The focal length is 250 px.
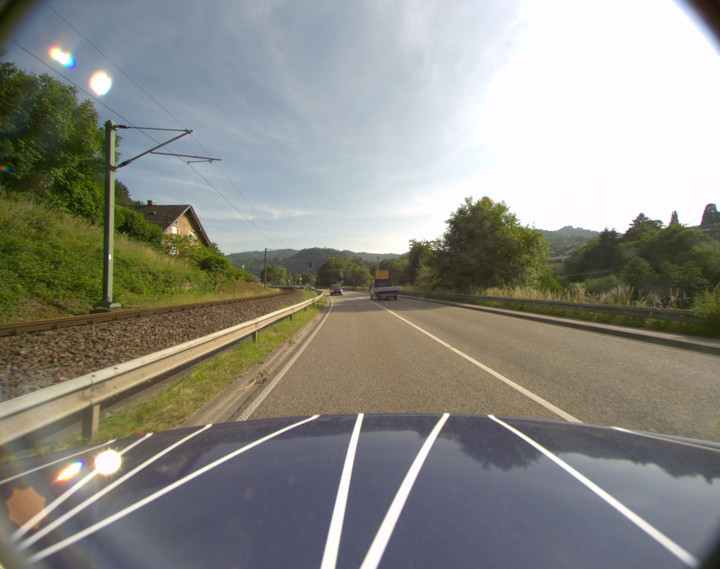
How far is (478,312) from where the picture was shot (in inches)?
527

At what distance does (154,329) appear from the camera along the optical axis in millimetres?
6090

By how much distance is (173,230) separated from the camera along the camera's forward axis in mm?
31536

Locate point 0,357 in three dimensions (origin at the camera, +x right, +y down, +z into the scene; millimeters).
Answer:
(-5029, 975, 3526)

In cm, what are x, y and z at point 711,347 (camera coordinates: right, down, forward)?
(773, 132, 558)

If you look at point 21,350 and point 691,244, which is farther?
point 691,244

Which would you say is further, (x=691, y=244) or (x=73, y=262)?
(x=691, y=244)

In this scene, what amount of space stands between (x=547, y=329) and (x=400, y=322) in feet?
17.6

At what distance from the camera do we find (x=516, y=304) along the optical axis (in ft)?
42.6

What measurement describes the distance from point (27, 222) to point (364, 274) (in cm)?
6311

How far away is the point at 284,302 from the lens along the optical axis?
18952 millimetres

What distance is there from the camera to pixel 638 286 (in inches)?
2411

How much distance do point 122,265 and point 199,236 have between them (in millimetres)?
22671

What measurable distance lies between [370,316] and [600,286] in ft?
301

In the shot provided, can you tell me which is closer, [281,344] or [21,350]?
[21,350]

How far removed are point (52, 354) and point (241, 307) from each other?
24.6 ft

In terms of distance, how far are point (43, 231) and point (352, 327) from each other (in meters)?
15.2

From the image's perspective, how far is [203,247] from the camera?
31216mm

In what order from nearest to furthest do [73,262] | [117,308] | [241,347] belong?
[241,347]
[117,308]
[73,262]

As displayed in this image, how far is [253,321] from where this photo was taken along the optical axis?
34.1ft

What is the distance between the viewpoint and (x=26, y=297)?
907cm

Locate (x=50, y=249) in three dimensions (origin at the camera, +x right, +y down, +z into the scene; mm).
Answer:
(-14015, -1694, 11412)

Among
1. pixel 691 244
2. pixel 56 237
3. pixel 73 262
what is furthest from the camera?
pixel 691 244
